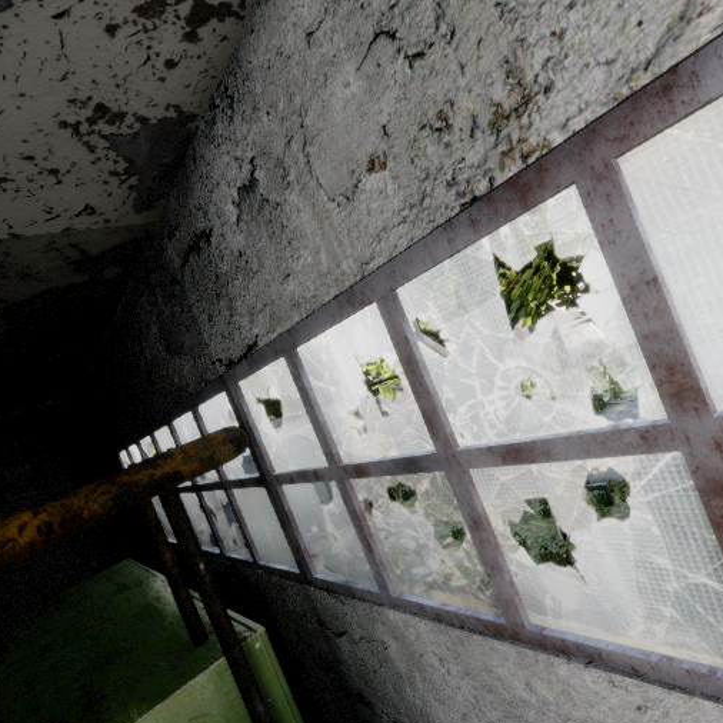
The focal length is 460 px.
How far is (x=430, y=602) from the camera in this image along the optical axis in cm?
346

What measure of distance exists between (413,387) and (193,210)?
280cm

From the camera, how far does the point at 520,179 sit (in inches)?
82.4

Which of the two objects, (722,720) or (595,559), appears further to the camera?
(595,559)

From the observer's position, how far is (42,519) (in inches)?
49.9

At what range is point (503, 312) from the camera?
111 ft

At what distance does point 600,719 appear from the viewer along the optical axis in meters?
2.52

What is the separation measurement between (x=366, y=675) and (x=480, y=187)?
459 centimetres

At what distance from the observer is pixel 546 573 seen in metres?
8.26

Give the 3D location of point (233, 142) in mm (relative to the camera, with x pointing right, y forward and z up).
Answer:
(-968, 3487, 1634)

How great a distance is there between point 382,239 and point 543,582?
7695 mm

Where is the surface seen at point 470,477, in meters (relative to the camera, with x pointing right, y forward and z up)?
(0.67, 2.83, -0.73)

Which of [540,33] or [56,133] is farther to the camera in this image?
[56,133]

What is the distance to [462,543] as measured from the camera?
9914 millimetres

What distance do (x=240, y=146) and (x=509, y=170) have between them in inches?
86.2

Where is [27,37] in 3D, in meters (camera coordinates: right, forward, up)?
(-1.80, 2.47, 1.73)

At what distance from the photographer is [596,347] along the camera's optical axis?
24.7 meters

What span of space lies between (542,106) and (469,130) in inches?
13.0

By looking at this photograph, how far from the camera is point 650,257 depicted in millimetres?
1830

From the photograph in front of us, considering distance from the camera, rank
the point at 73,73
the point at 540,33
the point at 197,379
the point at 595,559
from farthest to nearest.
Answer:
the point at 595,559, the point at 197,379, the point at 73,73, the point at 540,33

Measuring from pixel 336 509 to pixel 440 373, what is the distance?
7940mm

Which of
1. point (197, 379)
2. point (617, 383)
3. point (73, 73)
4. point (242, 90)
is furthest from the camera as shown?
point (617, 383)

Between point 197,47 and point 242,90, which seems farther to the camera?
point 242,90
